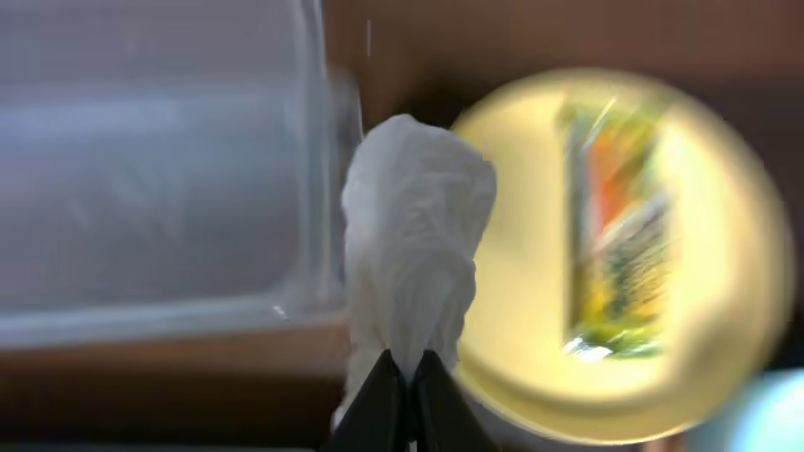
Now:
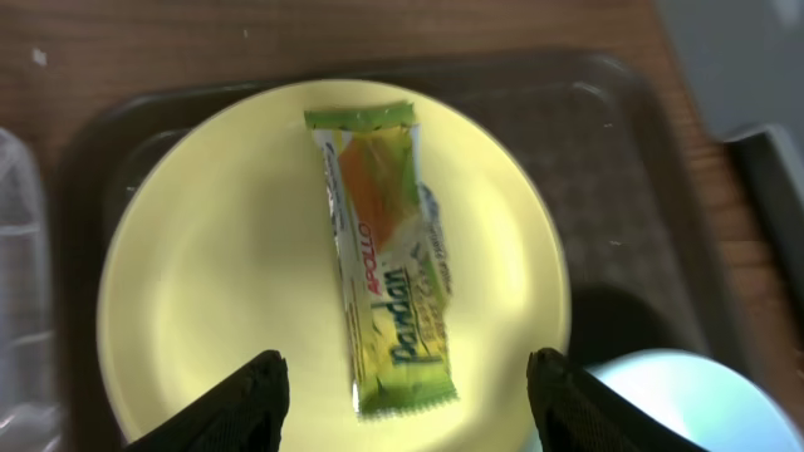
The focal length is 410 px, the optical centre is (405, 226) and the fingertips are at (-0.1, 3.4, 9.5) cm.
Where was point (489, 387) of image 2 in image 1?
[683, 358]
